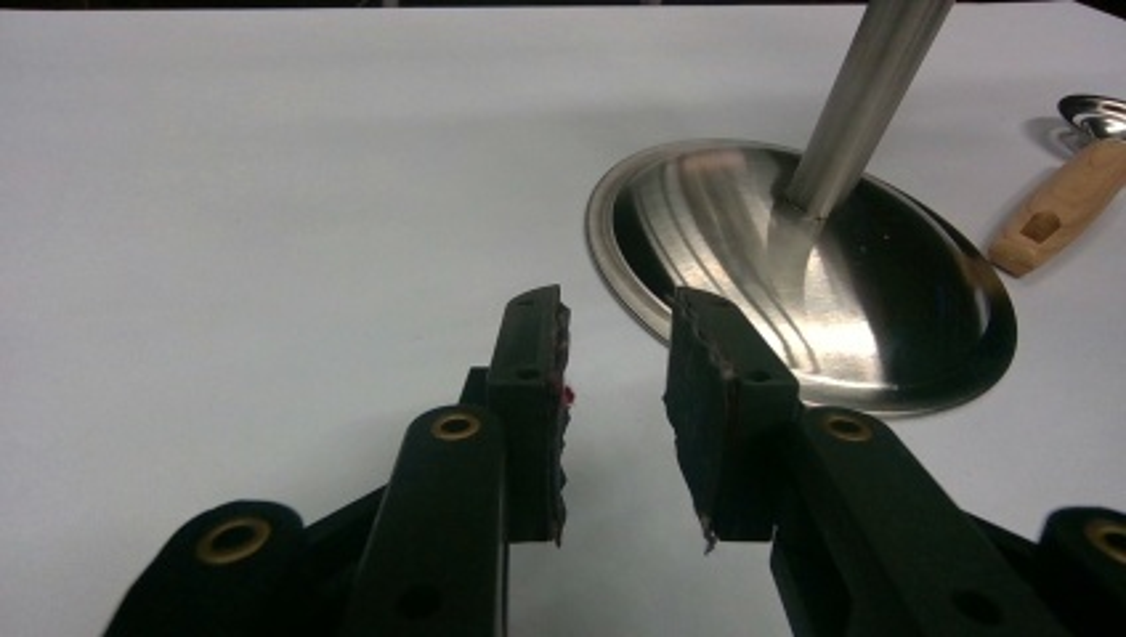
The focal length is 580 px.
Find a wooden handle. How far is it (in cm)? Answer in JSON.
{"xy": [1074, 195], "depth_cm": 22.2}
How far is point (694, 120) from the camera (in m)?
0.27
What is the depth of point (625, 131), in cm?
25.7
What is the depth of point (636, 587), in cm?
11.7
